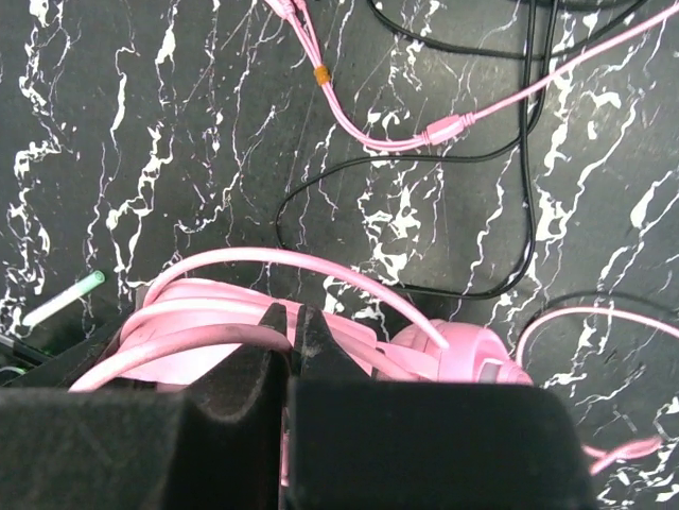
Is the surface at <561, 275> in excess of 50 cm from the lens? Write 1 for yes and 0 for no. 0
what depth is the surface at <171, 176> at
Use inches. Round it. ~15 in.
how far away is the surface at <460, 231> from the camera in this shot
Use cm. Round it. ~35 cm.
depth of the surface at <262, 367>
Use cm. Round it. ~9 cm.
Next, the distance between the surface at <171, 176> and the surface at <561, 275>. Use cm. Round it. ~32 cm.
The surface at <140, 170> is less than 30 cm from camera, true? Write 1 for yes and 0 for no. 0
